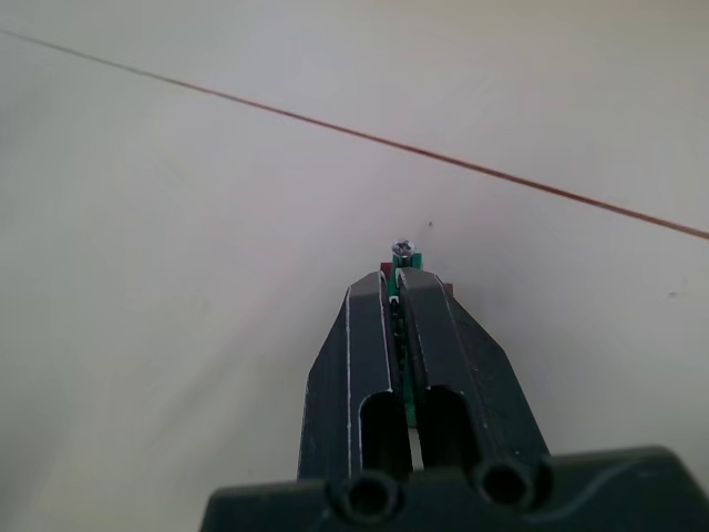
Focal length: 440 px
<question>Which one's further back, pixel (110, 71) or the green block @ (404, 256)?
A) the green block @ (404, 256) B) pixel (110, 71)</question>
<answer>B</answer>
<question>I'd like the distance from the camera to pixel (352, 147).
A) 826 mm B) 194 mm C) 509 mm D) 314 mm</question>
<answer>B</answer>
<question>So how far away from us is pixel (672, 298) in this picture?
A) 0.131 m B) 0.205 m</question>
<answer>A</answer>
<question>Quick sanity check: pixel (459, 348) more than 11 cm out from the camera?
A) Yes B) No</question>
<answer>B</answer>
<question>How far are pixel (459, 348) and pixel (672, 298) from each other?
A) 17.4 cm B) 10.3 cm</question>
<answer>B</answer>
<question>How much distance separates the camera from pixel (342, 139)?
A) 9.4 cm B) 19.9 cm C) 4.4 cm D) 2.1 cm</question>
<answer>B</answer>
